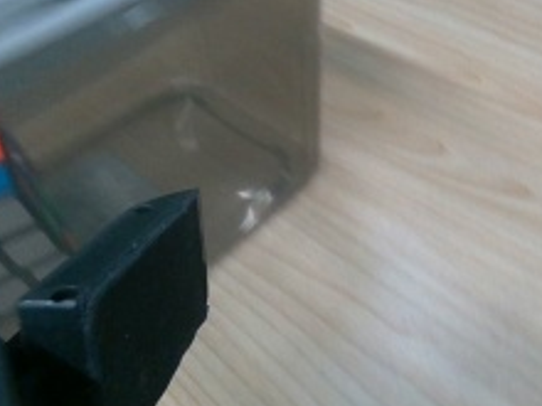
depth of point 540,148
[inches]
Maybe 10.1 in.
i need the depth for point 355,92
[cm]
Maybe 30.6 cm.
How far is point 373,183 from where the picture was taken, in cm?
That's 25.8 cm.
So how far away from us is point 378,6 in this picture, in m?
Approximately 0.364 m.
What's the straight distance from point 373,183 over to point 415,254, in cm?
The distance is about 4.6 cm.
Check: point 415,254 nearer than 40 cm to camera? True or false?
True
